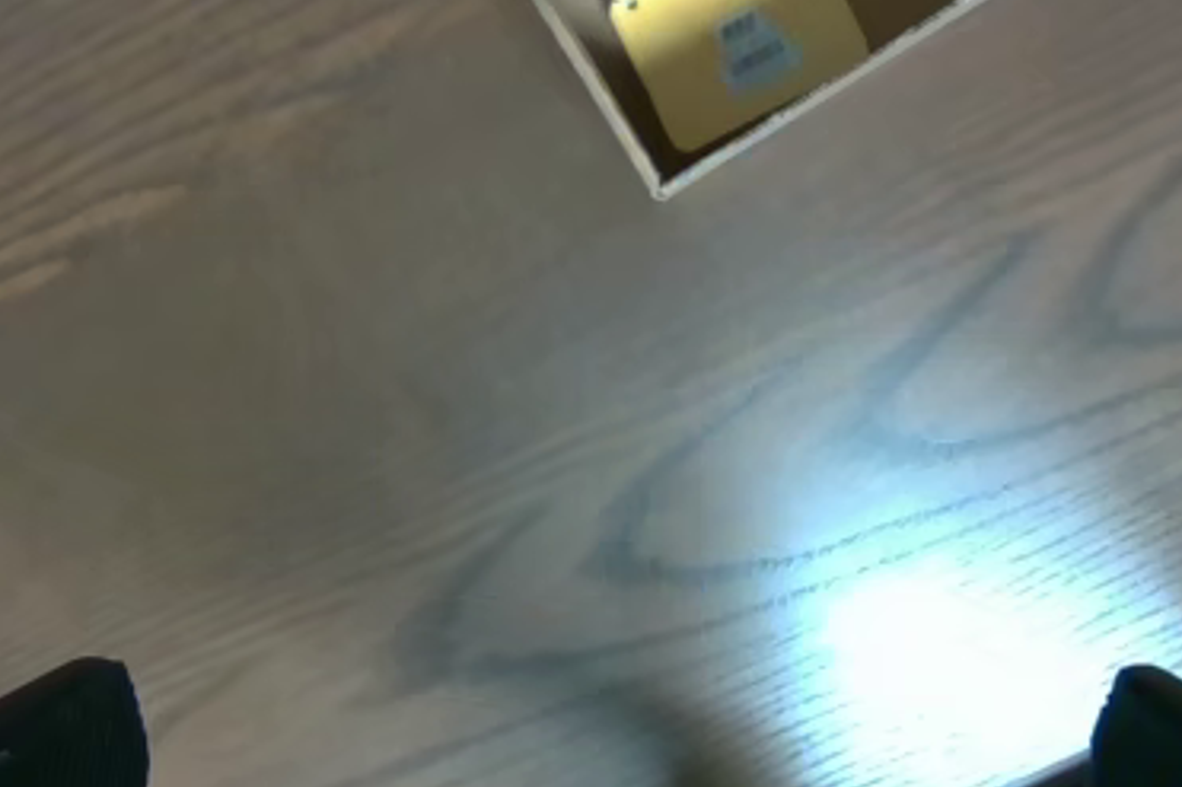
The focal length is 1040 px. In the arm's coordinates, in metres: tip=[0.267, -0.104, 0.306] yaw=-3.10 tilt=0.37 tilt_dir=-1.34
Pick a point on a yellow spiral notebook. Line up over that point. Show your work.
Yellow spiral notebook: pixel (731, 11)
Going straight down, the gripper lands at: (662, 366)
Error right in the picture ≈ 0.024 m
Error up in the picture ≈ 0.133 m
Picture right, in the arm's axes = (cos(yaw), sin(yaw)) = (cos(-3.10), sin(-3.10)) = (-0.999, -0.042)
Picture up, in the arm's axes = (-sin(yaw), cos(yaw)) = (0.042, -0.999)
Move = error right × picture right + error up × picture up = 0.024 × (-0.999, -0.042) + 0.133 × (0.042, -0.999) = (-0.018, -0.134) m
Target = tip + move = (0.267, -0.104) + (-0.018, -0.134) = (0.249, -0.238) m
Length of the move = √((-0.018)² + (-0.134)²) = 0.135 m
Lined up to begin with (within 0.02 m)? 0.135 ≥ 0.02, so no
